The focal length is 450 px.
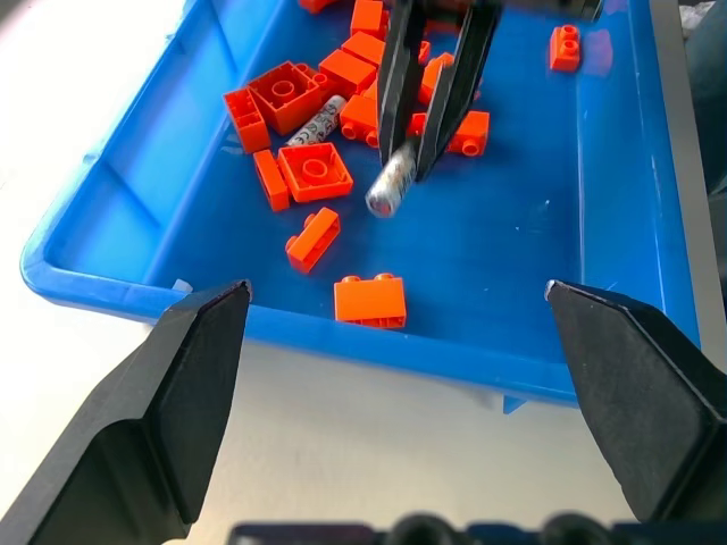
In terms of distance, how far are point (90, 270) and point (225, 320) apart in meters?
0.108

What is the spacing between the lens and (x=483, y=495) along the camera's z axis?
0.537ft

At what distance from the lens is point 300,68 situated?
247 mm

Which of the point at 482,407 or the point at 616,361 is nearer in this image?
the point at 616,361

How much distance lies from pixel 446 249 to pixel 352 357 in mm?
94

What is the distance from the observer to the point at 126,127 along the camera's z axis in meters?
0.173

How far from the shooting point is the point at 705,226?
211 millimetres

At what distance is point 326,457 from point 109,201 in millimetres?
128

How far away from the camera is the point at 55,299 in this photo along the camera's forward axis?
0.452ft

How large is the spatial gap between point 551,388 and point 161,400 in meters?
0.104

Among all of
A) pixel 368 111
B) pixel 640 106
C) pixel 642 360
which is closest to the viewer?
pixel 642 360

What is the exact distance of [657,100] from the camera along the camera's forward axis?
17.7 centimetres

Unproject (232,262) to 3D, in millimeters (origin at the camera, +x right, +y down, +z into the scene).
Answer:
(-60, -7, 205)

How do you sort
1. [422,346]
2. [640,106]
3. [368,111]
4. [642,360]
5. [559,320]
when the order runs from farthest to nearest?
1. [368,111]
2. [640,106]
3. [422,346]
4. [559,320]
5. [642,360]

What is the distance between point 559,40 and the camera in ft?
0.851

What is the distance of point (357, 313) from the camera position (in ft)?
0.585

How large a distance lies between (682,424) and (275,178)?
18.6 cm

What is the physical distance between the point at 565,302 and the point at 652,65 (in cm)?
15.6

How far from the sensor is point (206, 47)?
0.723 ft

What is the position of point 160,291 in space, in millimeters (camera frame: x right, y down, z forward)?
(-63, 4, 138)

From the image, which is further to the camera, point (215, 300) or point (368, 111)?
point (368, 111)

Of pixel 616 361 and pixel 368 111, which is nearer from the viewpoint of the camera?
pixel 616 361

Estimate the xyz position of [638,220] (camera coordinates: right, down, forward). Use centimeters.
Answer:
(10.1, -2.1, 16.2)
